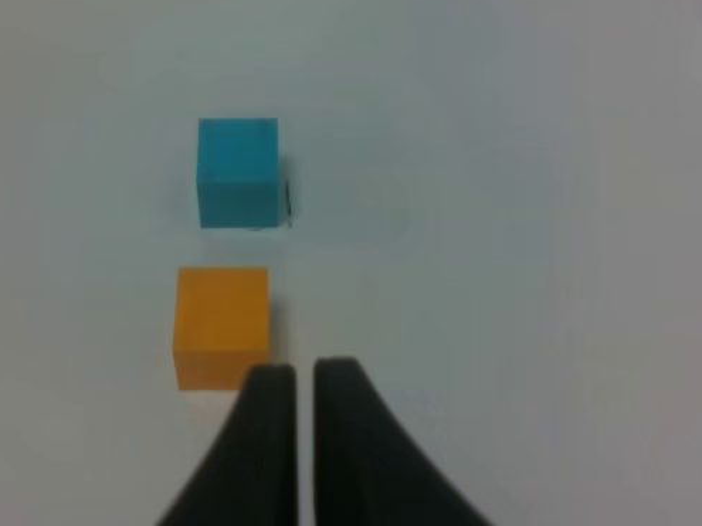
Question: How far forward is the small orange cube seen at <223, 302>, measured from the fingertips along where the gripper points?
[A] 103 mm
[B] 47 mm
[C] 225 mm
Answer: [C] 225 mm

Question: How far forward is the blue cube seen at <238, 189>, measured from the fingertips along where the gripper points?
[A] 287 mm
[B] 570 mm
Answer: [A] 287 mm

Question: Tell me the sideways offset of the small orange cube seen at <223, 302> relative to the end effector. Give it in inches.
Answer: 0.6 in to the left

